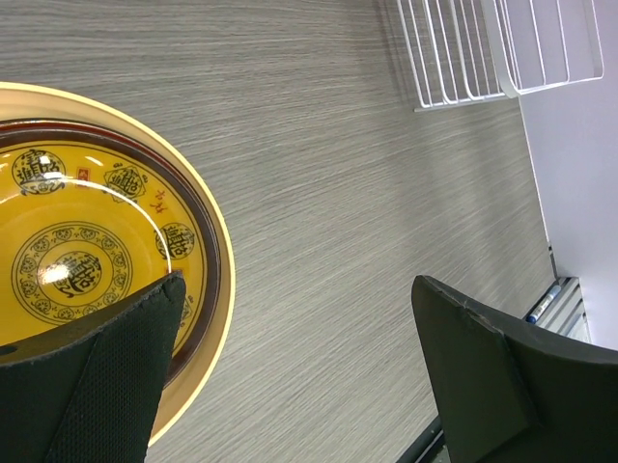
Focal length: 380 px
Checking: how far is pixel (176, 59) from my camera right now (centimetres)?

25.5

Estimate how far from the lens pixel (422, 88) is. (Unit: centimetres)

43.4

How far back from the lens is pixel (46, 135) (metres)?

0.189

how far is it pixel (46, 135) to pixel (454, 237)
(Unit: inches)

16.2

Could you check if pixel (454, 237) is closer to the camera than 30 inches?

yep

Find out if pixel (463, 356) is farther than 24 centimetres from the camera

nope

